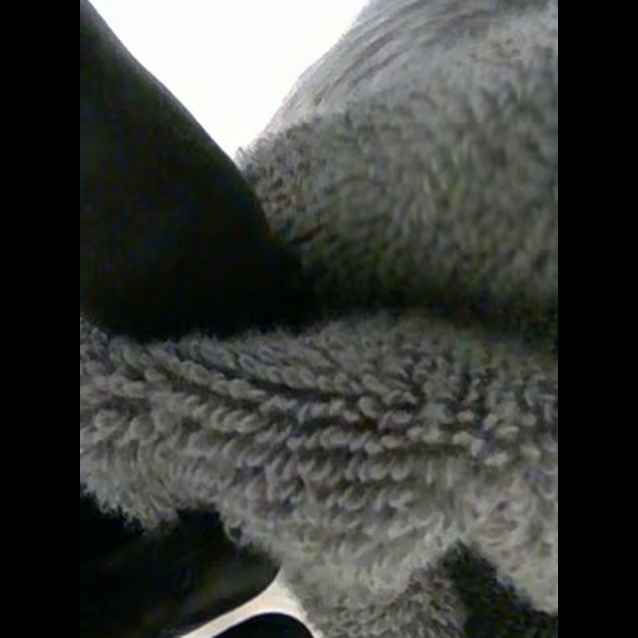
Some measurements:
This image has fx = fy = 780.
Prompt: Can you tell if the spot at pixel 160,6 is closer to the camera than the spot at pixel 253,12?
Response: Nope.

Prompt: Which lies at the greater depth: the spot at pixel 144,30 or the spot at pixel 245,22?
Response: The spot at pixel 144,30.

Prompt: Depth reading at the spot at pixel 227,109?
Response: 55.3 centimetres.

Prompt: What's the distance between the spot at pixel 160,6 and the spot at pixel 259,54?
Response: 15.2 centimetres.

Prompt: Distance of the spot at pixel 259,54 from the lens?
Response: 50.4 centimetres.

